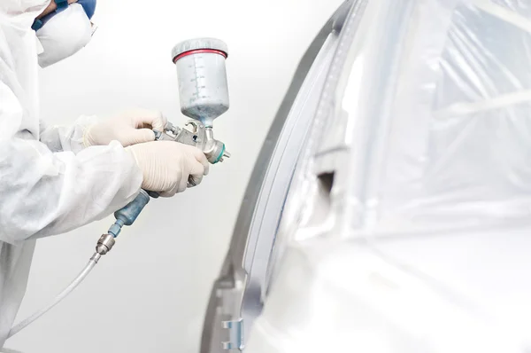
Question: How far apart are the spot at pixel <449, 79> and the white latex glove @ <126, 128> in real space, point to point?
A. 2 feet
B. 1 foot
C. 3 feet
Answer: A

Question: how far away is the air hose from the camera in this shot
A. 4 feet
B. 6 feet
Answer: A

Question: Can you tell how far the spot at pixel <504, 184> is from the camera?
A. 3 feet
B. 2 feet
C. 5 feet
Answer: A

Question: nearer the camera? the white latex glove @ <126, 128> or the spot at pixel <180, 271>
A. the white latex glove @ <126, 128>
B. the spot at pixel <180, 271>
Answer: A

